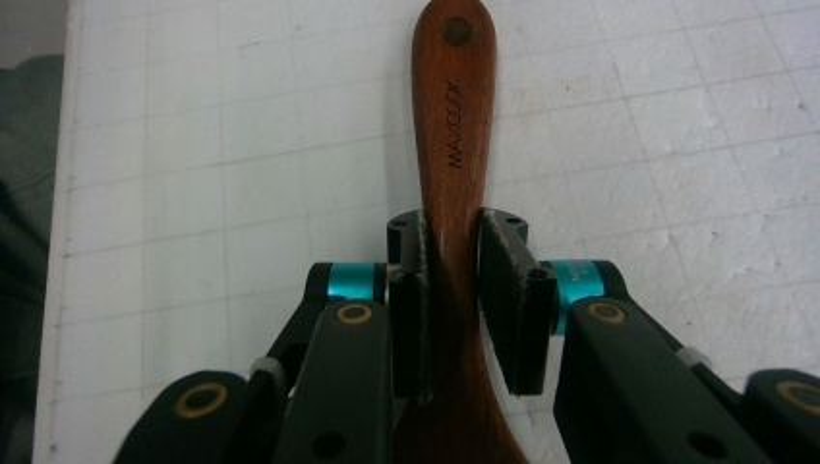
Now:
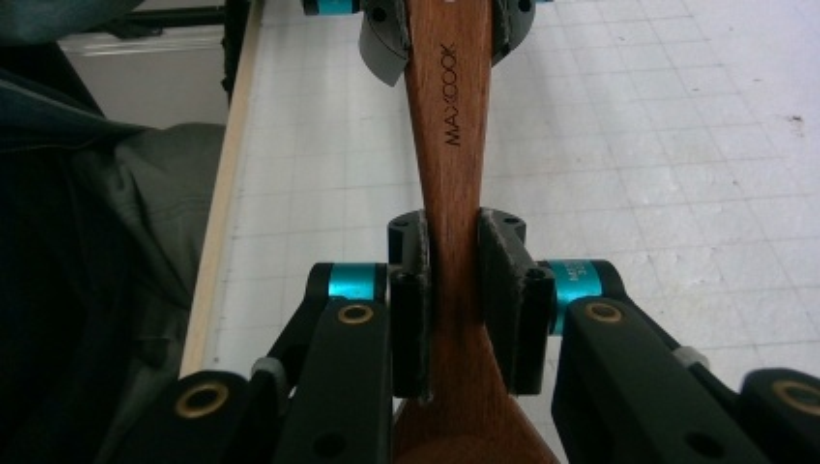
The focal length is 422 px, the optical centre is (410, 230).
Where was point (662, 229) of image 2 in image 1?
[689, 192]
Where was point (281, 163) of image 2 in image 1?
[126, 130]
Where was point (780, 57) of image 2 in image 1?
out of view
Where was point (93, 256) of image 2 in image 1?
out of view
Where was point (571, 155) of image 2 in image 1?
[556, 82]
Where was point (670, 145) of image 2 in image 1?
[702, 55]
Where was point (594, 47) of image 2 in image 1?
out of view
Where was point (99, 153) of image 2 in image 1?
out of view
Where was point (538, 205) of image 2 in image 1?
[509, 169]
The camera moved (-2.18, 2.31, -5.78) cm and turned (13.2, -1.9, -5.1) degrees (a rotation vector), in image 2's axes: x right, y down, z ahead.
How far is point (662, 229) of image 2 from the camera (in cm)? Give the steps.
Match in image 1: (689, 192)
Lens distortion: small
Without the rotation = (689, 192) rotated by (-13.2, 1.9, 5.1) degrees = (711, 317)
Disparity in y = 317 - 229 = 88 px
Pixels from centre = 317 - 230 = 87 px
Depth = (focal length * move down - pixels from centre * move ahead) / disparity = (422 * 2.31 - 87 * (-5.78)) / 88 = (974.82 - (-502.86)) / 88 = 1477.68 / 88 = 16.8 cm
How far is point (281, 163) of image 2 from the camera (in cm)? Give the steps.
Match in image 1: (126, 130)
Lens distortion: small
Without the rotation = (126, 130) rotated by (-13.2, 1.9, 5.1) degrees = (160, 207)
Disparity in x = 160 - 281 = -121 px
Pixels from centre = 160 - 410 = -250 px
Depth = (focal length * move right - pixels from centre * move ahead) / disparity = (422 * (-2.18) - (-250) * (-5.78)) / (-121) = (-919.96 - 1445) / (-121) = -2364.96 / (-121) = 19.5 cm
